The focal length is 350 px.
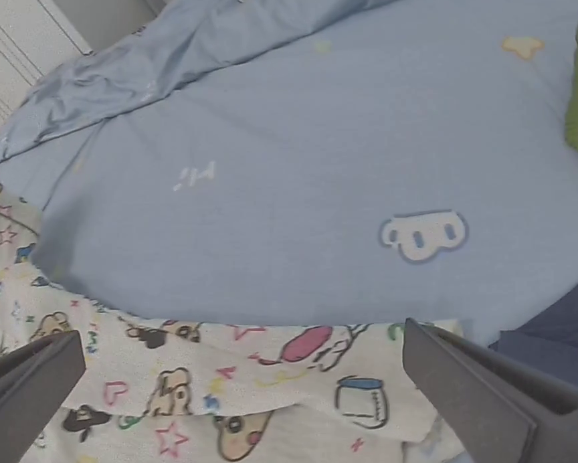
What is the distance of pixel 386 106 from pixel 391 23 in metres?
0.155

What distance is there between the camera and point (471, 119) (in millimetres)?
239

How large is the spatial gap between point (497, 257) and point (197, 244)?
219 millimetres

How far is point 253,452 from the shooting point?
0.574 feet

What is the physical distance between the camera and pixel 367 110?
11.48 inches

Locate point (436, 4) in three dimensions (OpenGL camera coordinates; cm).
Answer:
(18.1, 25.1, -33.7)

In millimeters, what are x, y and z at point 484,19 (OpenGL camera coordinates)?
(205, 200, -287)

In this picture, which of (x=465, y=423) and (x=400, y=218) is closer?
(x=465, y=423)

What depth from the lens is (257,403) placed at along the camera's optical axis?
19.0 cm

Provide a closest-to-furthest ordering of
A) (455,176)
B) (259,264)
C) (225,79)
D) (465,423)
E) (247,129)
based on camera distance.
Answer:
(465,423), (455,176), (259,264), (247,129), (225,79)

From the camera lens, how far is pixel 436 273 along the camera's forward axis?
19.7 centimetres

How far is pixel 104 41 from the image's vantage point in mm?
1087

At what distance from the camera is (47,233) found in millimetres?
415

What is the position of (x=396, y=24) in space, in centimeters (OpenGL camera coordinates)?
(13.1, 22.9, -34.9)

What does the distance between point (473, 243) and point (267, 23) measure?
401 mm

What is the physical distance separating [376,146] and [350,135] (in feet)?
0.092

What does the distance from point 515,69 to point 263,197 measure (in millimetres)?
234

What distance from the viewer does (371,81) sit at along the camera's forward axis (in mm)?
309

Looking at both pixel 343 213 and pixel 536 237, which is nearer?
pixel 536 237

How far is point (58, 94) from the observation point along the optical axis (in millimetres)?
681

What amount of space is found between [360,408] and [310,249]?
107 millimetres

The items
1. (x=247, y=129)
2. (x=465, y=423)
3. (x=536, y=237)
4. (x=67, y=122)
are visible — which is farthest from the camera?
(x=67, y=122)

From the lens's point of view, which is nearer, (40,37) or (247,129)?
(247,129)
